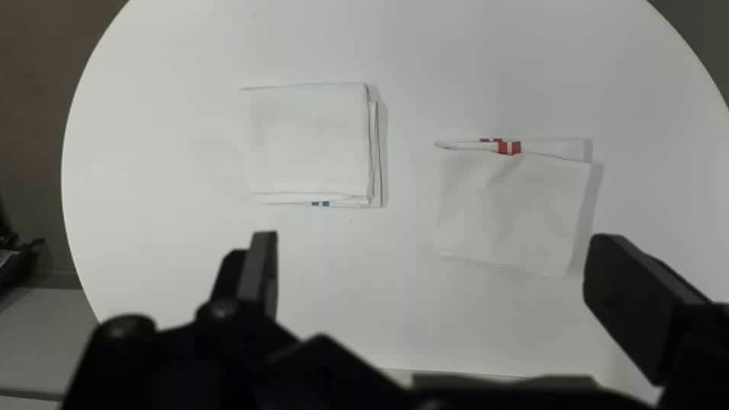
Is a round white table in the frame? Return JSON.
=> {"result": true}
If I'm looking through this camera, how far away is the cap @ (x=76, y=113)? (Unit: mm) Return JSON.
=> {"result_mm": null}
